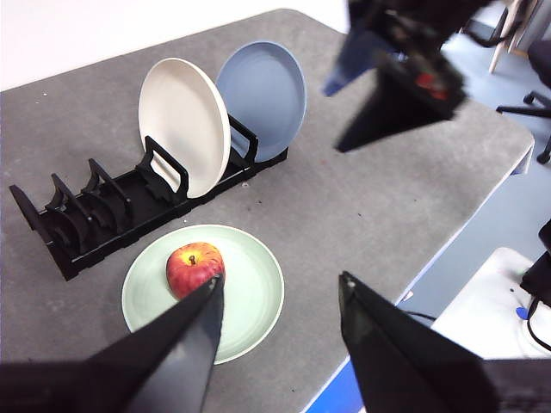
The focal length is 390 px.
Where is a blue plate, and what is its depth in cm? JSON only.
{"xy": [261, 83], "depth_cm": 65.9}
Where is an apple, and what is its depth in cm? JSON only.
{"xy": [194, 262], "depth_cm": 46.4}
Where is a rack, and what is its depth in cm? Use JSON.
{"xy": [83, 227], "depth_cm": 53.3}
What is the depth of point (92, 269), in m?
0.518
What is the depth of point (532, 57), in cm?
199.7
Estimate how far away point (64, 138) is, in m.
0.672
